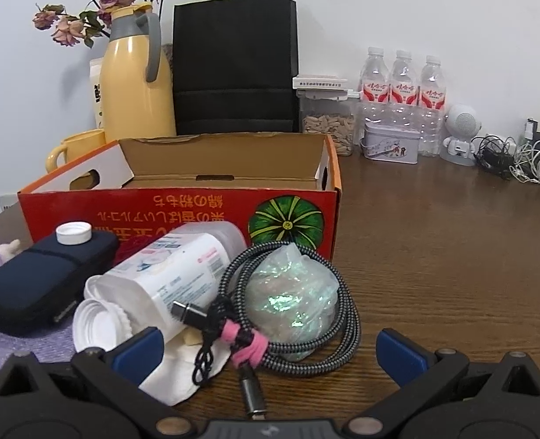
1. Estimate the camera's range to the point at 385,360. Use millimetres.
113 mm
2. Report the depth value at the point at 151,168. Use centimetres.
49.0 cm
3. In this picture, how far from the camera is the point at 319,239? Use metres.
0.254 m
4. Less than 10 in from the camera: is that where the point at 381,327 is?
yes
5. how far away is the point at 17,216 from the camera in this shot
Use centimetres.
40.9 cm
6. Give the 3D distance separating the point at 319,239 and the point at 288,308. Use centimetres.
9.2 cm
